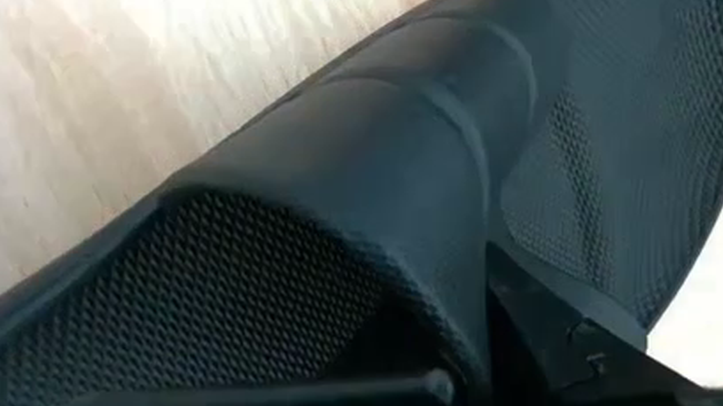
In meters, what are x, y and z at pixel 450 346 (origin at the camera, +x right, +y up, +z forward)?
(0.011, -0.017, 0.069)

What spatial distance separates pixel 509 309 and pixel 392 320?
0.63 inches

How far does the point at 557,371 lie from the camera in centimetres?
6.1

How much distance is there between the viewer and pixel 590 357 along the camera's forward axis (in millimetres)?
63

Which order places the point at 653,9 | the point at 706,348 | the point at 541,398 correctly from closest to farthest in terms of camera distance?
the point at 541,398, the point at 653,9, the point at 706,348

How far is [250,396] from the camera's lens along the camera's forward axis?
3.7 cm

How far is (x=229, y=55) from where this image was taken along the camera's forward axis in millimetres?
251

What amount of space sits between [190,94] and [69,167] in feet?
0.182

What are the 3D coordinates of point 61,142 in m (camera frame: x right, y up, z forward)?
(-0.119, 0.025, 0.238)

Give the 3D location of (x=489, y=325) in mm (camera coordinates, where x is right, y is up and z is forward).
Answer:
(18, -17, 81)

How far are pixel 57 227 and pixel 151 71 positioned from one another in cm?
7.4

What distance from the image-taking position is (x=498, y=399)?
0.079m

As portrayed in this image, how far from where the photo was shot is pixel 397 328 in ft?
0.234

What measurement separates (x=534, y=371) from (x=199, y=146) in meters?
0.215

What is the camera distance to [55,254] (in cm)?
24.6

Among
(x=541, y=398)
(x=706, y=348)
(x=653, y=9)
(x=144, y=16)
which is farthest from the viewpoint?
(x=706, y=348)

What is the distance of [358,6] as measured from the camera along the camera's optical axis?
0.869ft

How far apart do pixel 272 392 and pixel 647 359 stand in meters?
0.046

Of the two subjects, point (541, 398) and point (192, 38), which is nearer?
point (541, 398)

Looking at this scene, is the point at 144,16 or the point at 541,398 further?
the point at 144,16

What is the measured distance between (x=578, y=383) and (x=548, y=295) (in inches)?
0.95

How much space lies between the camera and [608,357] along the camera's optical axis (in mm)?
63
